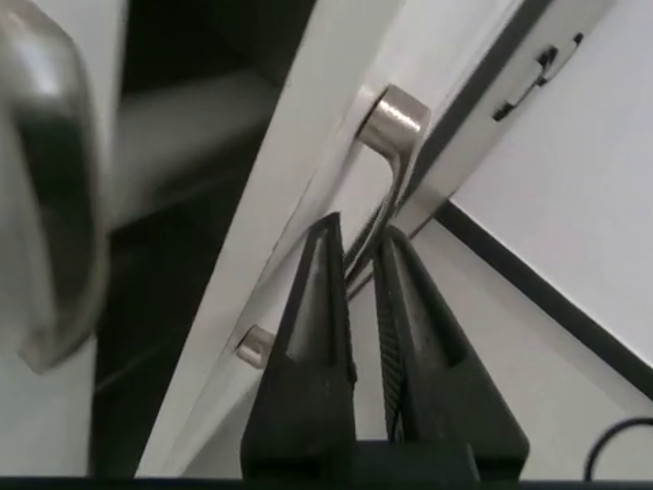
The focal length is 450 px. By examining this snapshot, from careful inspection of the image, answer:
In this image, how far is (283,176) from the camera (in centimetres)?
9.1

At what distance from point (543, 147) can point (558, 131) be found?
0.050m

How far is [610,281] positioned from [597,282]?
2.6cm

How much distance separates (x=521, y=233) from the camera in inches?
45.44

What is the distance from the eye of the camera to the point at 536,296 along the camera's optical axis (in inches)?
40.67

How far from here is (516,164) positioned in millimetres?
1178

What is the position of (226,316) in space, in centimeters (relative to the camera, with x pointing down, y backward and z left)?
(1.7, -10.9, 2.5)

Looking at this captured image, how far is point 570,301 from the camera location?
3.279 feet

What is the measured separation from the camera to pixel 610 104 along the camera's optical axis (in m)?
1.001

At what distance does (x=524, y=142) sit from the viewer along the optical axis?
112.6cm

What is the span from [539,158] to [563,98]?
0.187 metres

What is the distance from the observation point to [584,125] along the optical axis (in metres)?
1.056

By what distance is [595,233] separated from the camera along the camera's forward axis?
1.088m

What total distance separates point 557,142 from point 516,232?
24.1 cm

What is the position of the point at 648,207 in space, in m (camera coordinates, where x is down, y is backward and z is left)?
(-0.090, -1.081, -0.775)

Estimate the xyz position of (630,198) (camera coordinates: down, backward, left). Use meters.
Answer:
(-0.115, -1.092, -0.740)
